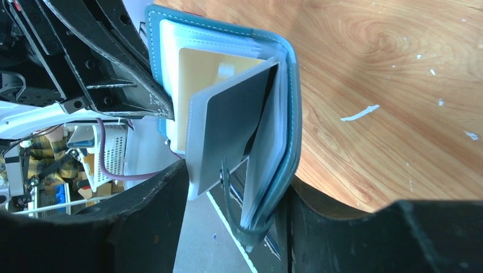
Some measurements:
Which side would I find the card holder at <200, 28> on relative to my fingers, left or right?
left

Along the approach direction, how far is the card holder at <200, 28> past the fingertips? [cm] A rough figure will do.
4 cm or so.

